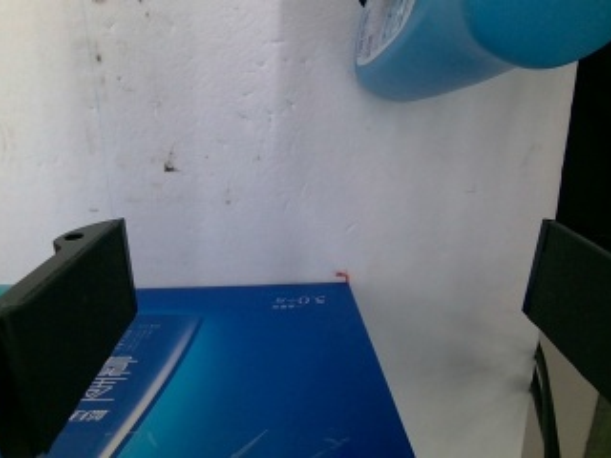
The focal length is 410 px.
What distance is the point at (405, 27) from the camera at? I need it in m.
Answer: 0.146m.
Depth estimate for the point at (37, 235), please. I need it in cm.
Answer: 26.2cm.
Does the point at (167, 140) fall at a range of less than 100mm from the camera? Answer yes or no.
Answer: No.
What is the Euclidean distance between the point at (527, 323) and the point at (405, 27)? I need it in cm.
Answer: 24.4cm.
